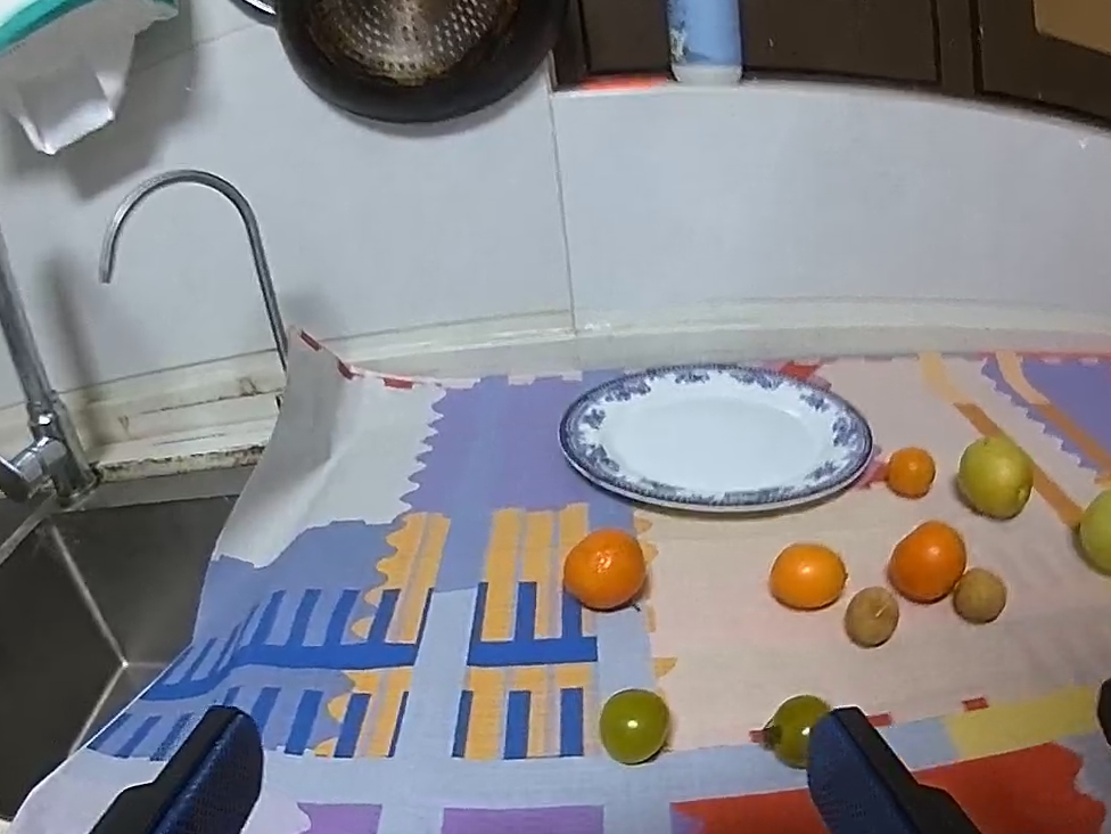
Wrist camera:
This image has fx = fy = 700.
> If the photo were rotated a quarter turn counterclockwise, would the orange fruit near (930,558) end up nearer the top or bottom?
top
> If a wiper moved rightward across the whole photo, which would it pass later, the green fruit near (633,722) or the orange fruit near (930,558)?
the orange fruit
